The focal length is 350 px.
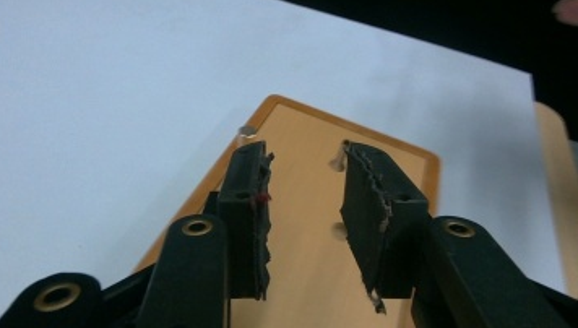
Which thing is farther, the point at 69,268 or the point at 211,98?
the point at 211,98

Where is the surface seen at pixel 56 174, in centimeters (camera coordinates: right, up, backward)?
(-13.5, -0.6, -19.8)

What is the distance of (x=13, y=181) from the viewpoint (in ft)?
0.625

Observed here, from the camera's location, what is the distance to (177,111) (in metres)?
0.250

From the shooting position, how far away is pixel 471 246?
6.4 cm

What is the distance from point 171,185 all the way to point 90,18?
0.720ft

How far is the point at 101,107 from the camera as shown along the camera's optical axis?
241 millimetres

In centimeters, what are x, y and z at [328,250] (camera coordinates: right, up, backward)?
(1.9, -4.2, -17.2)

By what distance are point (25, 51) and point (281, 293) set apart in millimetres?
280

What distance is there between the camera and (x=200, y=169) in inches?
8.56

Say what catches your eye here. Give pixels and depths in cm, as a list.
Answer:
- board (312, 291): 15.7 cm

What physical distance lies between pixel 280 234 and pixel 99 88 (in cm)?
18.2

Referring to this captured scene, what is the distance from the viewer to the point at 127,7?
34.2cm

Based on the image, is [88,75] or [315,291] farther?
[88,75]

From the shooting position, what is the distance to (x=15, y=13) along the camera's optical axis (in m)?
0.305

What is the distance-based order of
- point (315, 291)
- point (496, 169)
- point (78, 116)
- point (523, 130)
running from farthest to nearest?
1. point (523, 130)
2. point (496, 169)
3. point (78, 116)
4. point (315, 291)

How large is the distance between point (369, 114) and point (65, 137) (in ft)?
0.709

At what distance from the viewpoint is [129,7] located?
0.342 metres
